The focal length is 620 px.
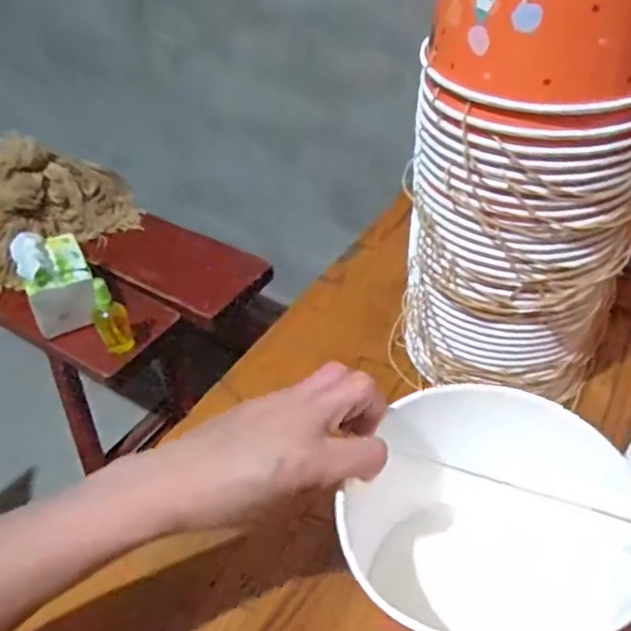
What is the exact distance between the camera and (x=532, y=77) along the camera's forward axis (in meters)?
0.366

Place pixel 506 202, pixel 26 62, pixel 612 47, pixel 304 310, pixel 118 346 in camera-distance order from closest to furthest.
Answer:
1. pixel 612 47
2. pixel 506 202
3. pixel 304 310
4. pixel 118 346
5. pixel 26 62

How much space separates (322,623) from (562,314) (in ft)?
0.958

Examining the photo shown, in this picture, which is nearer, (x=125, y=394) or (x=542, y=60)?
(x=542, y=60)

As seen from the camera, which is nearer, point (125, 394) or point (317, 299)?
point (317, 299)

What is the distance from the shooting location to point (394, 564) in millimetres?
429

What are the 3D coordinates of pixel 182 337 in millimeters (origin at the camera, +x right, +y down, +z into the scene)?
(-209, 36, 973)

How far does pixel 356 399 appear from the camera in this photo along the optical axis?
32.6 cm

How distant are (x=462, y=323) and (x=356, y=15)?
626 mm

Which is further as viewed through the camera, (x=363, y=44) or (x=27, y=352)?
(x=27, y=352)

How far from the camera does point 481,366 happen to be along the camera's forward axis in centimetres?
51.0

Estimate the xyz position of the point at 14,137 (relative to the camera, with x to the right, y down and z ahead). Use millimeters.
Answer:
(-501, -293, 1062)

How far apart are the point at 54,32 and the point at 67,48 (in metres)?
0.037

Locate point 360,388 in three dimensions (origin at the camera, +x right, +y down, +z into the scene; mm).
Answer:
(24, 39, 326)

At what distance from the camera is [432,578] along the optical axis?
0.421m

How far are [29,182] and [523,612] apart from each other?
1009 mm

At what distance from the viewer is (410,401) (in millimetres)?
377

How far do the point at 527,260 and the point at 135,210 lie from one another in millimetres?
904

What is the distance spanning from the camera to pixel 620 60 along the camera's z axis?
35.5cm

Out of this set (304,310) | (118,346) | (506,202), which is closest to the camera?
(506,202)

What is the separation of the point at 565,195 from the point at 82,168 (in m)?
0.937

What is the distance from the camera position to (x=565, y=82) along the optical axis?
36.2cm

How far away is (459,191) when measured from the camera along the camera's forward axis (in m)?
0.429
